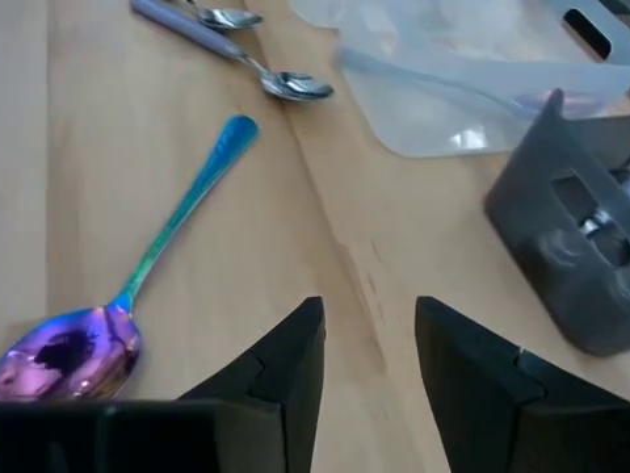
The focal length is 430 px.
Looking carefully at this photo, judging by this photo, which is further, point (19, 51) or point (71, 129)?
point (19, 51)

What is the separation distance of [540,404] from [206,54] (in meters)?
0.31

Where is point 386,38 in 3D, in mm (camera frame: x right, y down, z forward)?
(63, -172, 366)

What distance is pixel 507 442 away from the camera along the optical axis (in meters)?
0.06

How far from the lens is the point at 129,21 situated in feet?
0.99

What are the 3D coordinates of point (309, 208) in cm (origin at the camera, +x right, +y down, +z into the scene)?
(-0.3, -1.6, 24.6)

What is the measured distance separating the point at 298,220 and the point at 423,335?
148 millimetres

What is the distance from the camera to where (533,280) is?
247 millimetres

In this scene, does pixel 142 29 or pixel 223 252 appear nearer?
pixel 223 252

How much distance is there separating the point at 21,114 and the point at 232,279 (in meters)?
0.15

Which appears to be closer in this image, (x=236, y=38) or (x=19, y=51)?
(x=19, y=51)

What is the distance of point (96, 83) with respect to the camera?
0.26 meters

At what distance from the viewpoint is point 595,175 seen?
19.5 cm

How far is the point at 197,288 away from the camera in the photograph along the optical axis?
20.4cm

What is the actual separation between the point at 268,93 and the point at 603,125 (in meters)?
0.23

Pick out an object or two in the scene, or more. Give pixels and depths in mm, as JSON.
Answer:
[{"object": "rainbow spoon", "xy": [57, 358], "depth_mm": 160}]

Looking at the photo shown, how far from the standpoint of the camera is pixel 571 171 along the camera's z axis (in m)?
0.21

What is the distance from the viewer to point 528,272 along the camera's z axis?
9.86 inches
